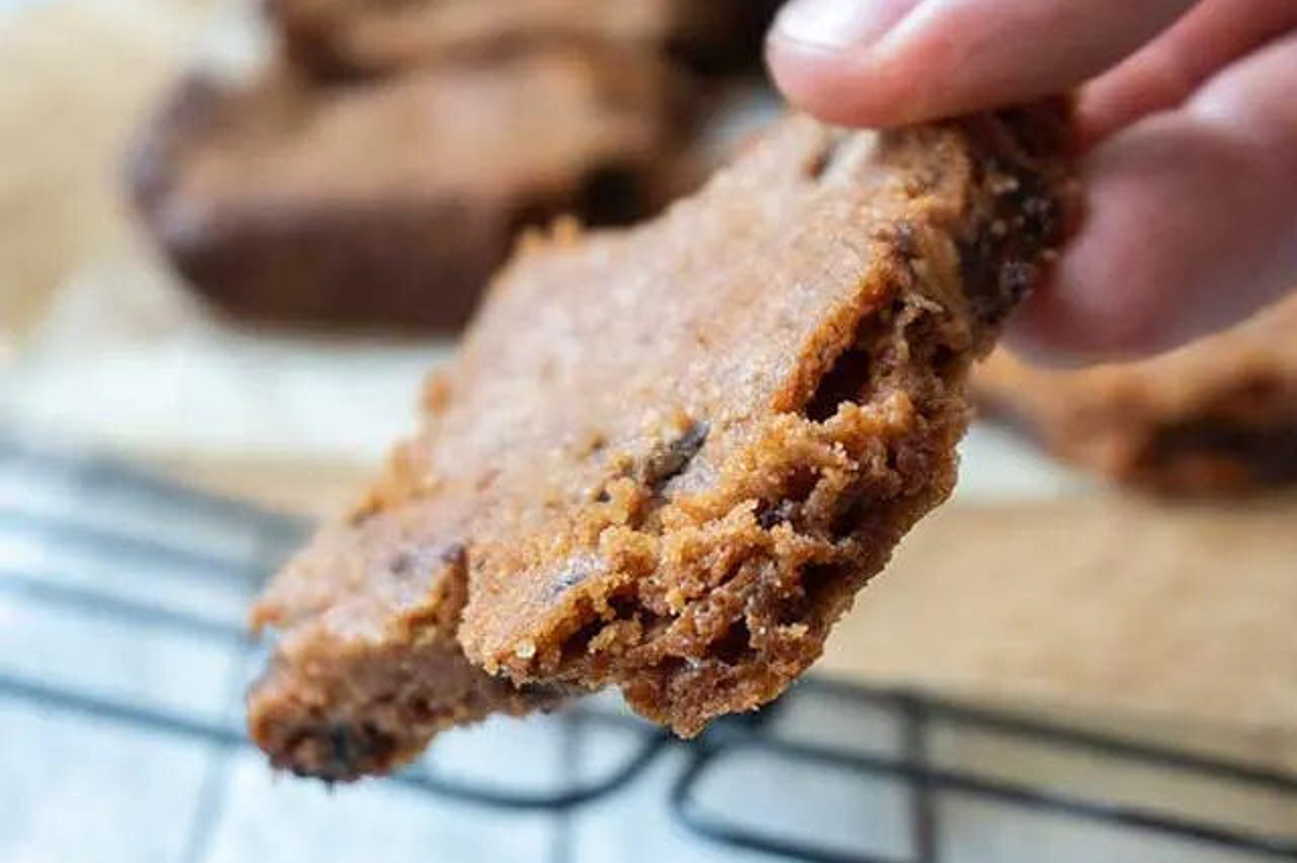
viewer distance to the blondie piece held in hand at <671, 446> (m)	0.186
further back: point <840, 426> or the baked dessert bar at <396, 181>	baked dessert bar at <396, 181>
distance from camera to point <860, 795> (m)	0.252
